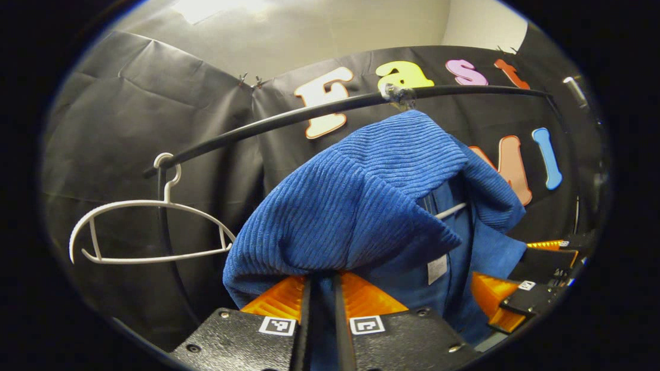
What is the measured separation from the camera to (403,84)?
1.931 ft

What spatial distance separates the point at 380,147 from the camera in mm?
120

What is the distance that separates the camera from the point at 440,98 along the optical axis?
554 mm

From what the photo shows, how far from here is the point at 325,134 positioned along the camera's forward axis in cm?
64.2

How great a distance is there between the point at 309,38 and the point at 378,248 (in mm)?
1915

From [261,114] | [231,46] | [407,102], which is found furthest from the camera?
[231,46]

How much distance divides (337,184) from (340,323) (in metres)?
0.083

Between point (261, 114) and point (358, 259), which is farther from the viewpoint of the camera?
point (261, 114)

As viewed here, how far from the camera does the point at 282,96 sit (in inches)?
28.84

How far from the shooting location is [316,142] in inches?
25.74

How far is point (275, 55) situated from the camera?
4.398 ft

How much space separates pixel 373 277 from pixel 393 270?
0.017m

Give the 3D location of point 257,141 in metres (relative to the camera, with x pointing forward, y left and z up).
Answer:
(0.683, 0.282, 0.195)

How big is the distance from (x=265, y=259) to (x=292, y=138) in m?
0.640

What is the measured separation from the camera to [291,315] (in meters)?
0.072

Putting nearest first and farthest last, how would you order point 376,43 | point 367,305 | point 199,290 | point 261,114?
point 367,305, point 199,290, point 261,114, point 376,43

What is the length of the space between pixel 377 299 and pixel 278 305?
0.174 ft

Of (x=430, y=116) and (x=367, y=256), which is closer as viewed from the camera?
(x=367, y=256)

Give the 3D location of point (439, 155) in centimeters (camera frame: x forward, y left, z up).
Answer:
(10.9, -7.2, 2.1)

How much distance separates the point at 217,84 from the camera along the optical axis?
567mm

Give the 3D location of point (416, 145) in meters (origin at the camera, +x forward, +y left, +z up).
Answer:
(0.119, -0.059, 0.030)

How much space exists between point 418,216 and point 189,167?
1.763ft
